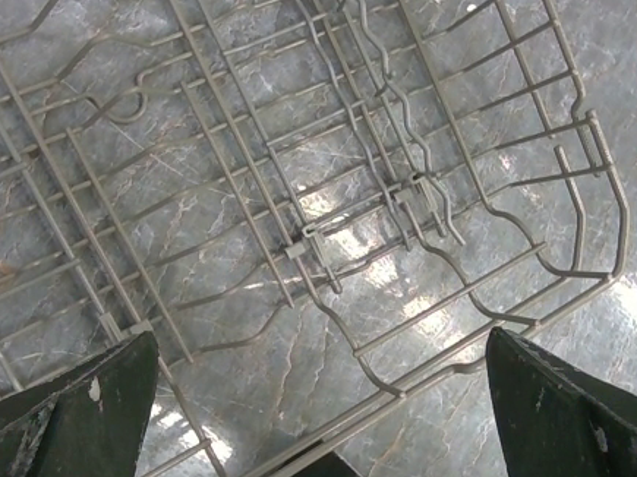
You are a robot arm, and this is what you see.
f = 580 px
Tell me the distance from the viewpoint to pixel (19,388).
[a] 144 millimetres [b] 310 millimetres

[b]

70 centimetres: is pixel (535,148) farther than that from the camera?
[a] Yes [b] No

[b]

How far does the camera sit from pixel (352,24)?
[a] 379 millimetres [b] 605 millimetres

[a]

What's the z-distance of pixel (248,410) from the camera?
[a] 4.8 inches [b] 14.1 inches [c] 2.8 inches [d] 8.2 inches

[b]

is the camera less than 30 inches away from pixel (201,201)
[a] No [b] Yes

[b]

